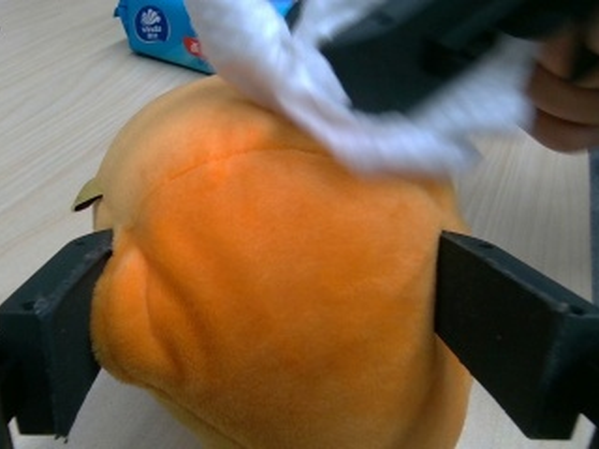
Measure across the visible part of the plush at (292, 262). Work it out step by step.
Real size ~ 6.5 cm
Opposite edges: (109, 262), (435, 262)
Size in the image = 435 - 109 = 326 px
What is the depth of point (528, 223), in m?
0.229
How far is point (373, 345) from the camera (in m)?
0.076
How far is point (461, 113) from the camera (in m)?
0.082
